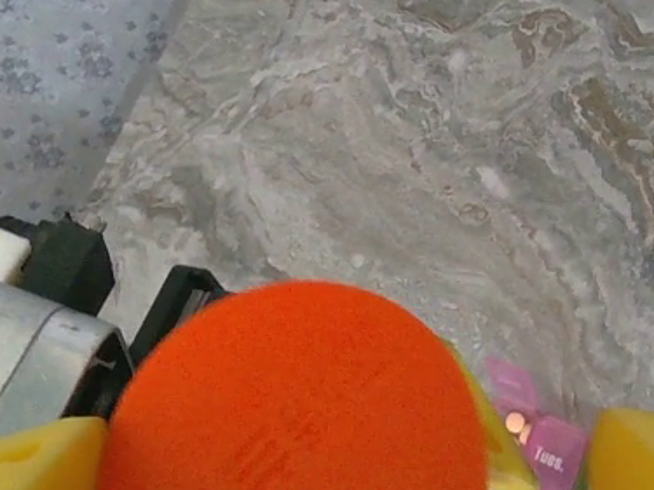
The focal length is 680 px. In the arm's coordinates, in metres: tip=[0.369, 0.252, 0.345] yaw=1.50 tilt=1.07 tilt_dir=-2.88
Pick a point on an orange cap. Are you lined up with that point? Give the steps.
Orange cap: pixel (293, 459)
Going straight down, the gripper lands at: (351, 446)
Offset right in the picture ≈ -0.001 m
Offset up in the picture ≈ -0.003 m
Picture right, in the arm's axes = (cos(yaw), sin(yaw)) = (cos(1.50), sin(1.50)) = (0.071, 0.997)
Picture up, in the arm's axes = (-sin(yaw), cos(yaw)) = (-0.997, 0.071)
Move = offset right × picture right + offset up × picture up = -0.001 × (0.071, 0.997) + (-0.003) × (-0.997, 0.071) = (0.003, -0.001) m
New position = tip + move = (0.369, 0.252) + (0.003, -0.001) = (0.372, 0.251) m
Distance to move = √(0.003² + (-0.001)²) = 0.003 m
Lined up (within 0.02 m)? 0.003 < 0.02, so yes
